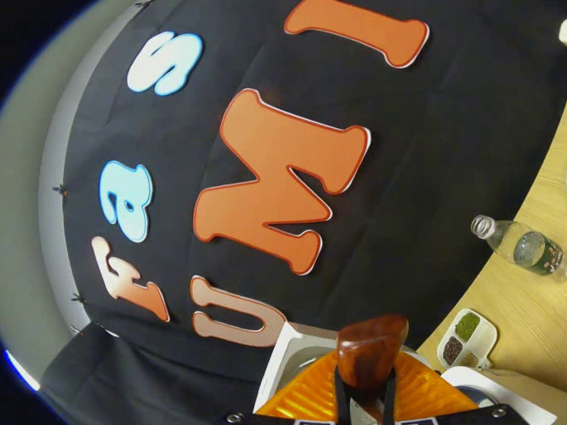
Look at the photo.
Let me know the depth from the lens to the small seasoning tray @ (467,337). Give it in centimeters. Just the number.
40.6
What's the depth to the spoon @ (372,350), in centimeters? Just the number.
8.0
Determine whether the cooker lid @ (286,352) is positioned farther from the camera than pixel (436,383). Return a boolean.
true
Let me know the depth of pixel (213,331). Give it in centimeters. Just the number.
75.6
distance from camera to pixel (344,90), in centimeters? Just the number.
45.3
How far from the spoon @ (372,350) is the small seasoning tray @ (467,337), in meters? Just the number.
0.538
